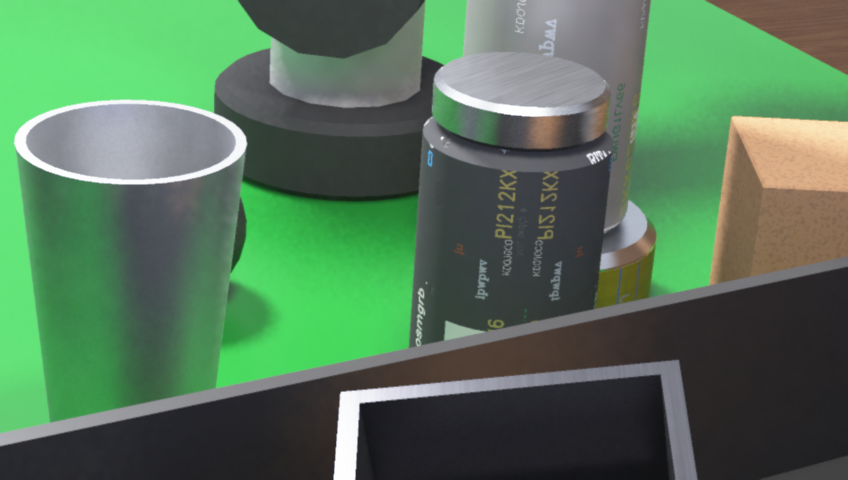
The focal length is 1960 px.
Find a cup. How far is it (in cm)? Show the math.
Pixel: (129, 248)
Endpoints: (30, 267), (233, 242)
Apparent size = sqrt((233 - 30)^2 + (267 - 242)^2) = 205 px
Real size: about 6.0 cm
Distance = focal length * real size / apparent size = 1960 * 6.0 / 205 = 57.4 cm
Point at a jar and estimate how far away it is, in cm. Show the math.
Pixel: (510, 195)
Endpoints: (419, 196), (605, 209)
Apparent size = sqrt((605 - 419)^2 + (209 - 196)^2) = 186 px
Real size: about 6.1 cm
Distance = focal length * real size / apparent size = 1960 * 6.1 / 186 = 64.3 cm
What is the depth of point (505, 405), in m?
0.50
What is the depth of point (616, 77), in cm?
69.3
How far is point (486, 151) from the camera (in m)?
0.62
